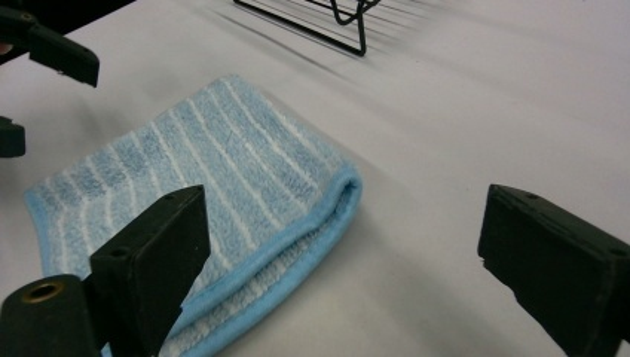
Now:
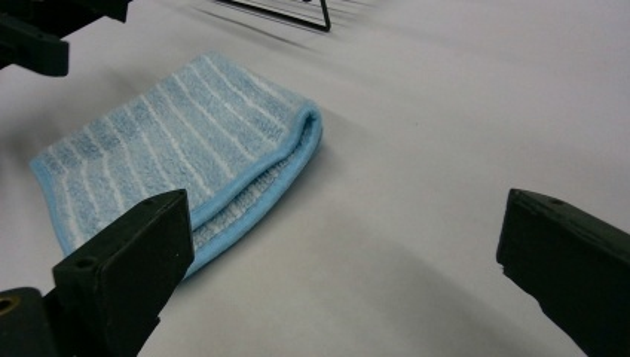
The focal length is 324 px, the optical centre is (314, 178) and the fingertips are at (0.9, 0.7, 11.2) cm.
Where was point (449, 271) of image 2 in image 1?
out of view
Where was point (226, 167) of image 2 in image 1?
[247, 232]
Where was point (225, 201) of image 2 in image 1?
[244, 278]
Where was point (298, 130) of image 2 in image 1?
[335, 199]
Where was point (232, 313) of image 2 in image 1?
out of view
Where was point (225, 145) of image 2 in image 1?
[245, 201]
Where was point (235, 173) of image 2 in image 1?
[257, 242]
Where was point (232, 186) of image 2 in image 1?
[254, 261]
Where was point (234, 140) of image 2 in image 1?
[256, 197]
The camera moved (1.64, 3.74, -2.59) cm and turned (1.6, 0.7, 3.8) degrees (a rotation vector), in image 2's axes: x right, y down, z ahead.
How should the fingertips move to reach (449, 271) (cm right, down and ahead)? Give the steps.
Same point in image 1: out of view, so can't triangulate
Depth by eye ≈ 13.6 cm
Right of the camera = (x − centre x) × depth ÷ focal length = (449 − 314) × 13.6 ÷ 324 = 5.7 cm
Down from the camera = (y − centre y) × depth ÷ focal length = (271 − 178) × 13.6 ÷ 324 = 3.9 cm
From the fingertips = (right, down, depth) − fingertips = (5.7, 3.9, 13.6) − (0.9, 0.7, 11.2) = (4.8, 3.2, 2.4) cm
Between the fingers? no
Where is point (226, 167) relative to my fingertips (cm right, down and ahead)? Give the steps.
Same point in image 1: (247, 232)
Lens distortion: small
With the camera's turn undone = (247, 232) rotated by (-1.6, -0.7, -3.8) degrees = (247, 246)
Parallax in y = 246 − 167 = 79 px
Pixels from centre = 246 − 178 = 68 px
Depth = (focal length × move down − pixels from centre × move ahead) ÷ parallax = (324 × 3.74 − 68 × (-2.59)) ÷ 79 = (1211.76 − (-176.12)) ÷ 79 = 1387.88 ÷ 79 = 17.6 cm
Right of the camera = (x − centre x) × depth ÷ focal length = (226 − 314) × 17.6 ÷ 324 = -4.8 cm
Down from the camera = (y − centre y) × depth ÷ focal length = (167 − 178) × 17.6 ÷ 324 = -0.6 cm
From the fingertips = (right, down, depth) − fingertips = (-4.8, -0.6, 17.6) − (0.9, 0.7, 11.2) = (-5.7, -1.3, 6.4) cm
Between the fingers? no
